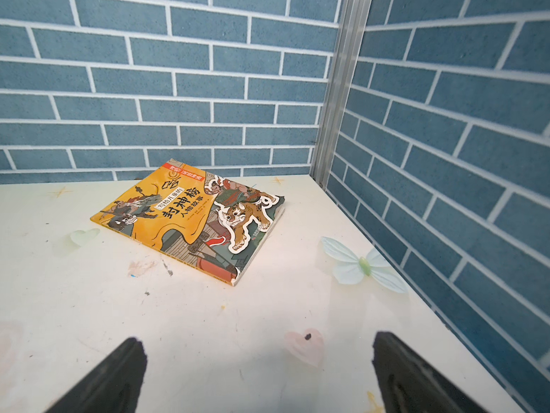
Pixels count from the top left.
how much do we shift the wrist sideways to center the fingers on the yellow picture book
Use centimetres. Left: 8.2 cm.
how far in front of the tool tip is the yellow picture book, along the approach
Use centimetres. Around 23.4 cm.
